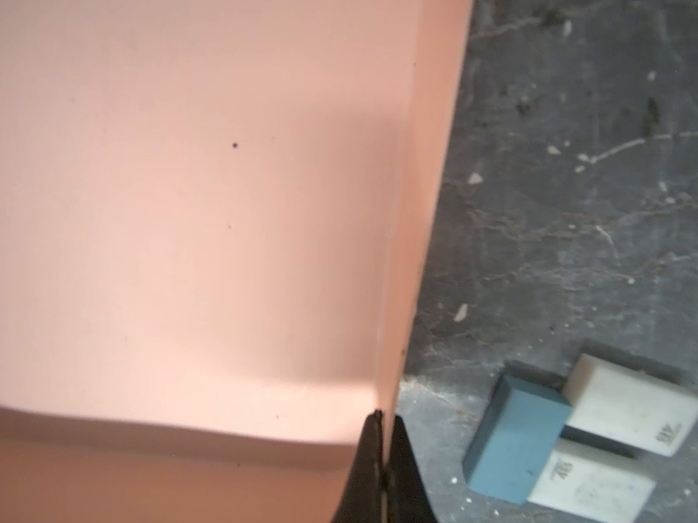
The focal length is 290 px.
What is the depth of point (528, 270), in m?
0.107
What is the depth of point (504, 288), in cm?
10.8
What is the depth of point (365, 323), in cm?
11.0
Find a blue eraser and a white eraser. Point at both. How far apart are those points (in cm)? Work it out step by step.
Blue eraser: pixel (522, 422), depth ≈ 11.0 cm
White eraser: pixel (636, 409), depth ≈ 11.0 cm
Offset in the image plane ≈ 4.3 cm
Depth offset = 11.0 - 11.0 = 0.0 cm
Distance = √(offset in the image plane² + depth offset²) = √(4.3² + 0.0²) = 4.3 cm
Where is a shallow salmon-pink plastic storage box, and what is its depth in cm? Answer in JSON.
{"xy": [214, 146], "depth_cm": 9.4}
